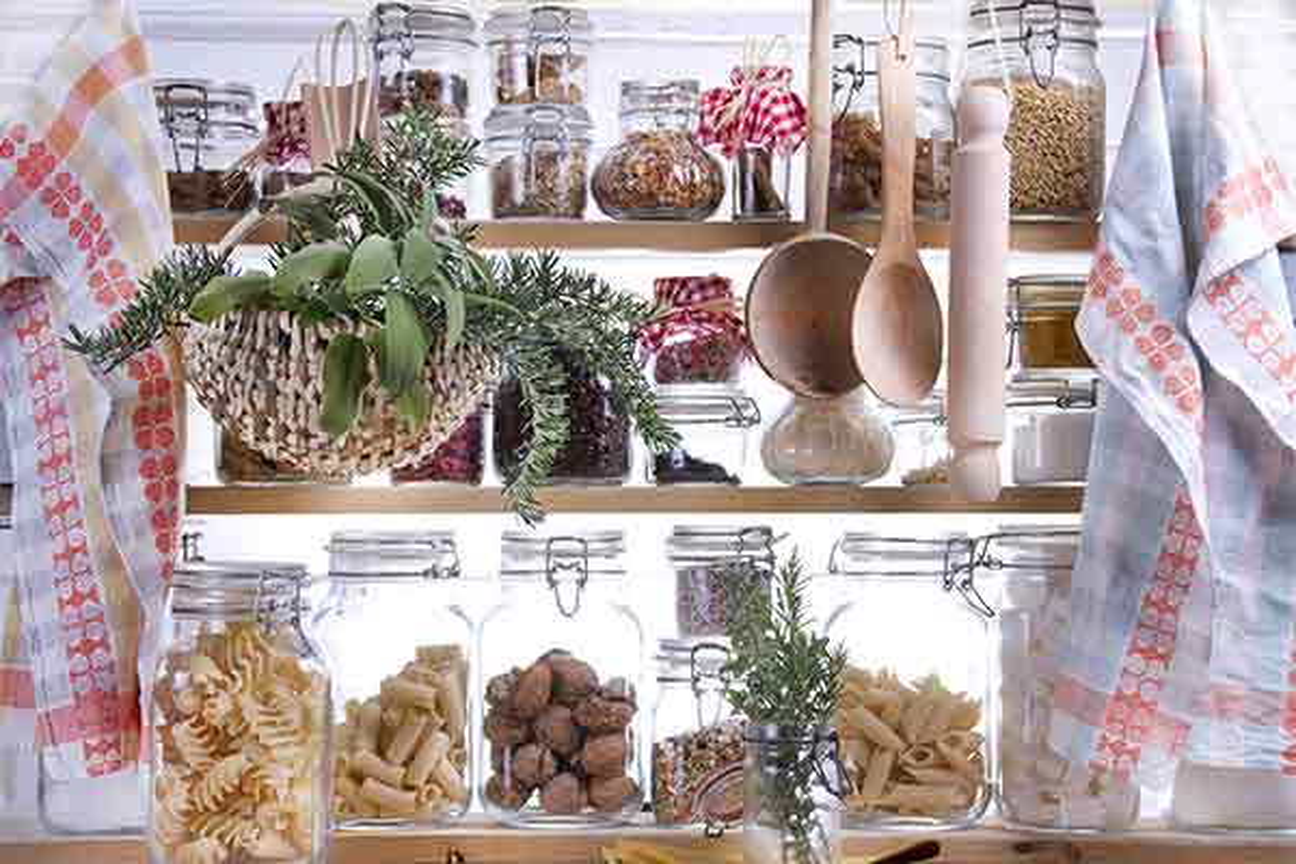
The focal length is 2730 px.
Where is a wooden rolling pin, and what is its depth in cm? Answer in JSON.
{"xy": [977, 294], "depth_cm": 192.5}
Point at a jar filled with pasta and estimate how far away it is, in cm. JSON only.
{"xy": [398, 677], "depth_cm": 205.3}
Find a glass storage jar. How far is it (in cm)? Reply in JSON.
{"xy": [1037, 683], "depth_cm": 207.0}
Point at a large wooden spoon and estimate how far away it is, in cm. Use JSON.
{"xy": [899, 264], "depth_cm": 198.1}
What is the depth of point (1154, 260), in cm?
197.1
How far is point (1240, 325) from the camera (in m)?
1.95
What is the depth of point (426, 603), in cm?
209.7
